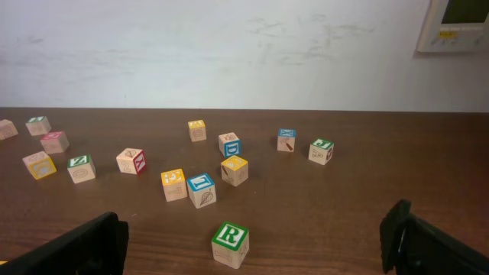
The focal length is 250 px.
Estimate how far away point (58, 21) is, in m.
0.56
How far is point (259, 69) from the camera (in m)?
0.58
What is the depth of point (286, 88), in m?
0.60
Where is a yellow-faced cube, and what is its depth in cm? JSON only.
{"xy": [40, 164], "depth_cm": 39.6}
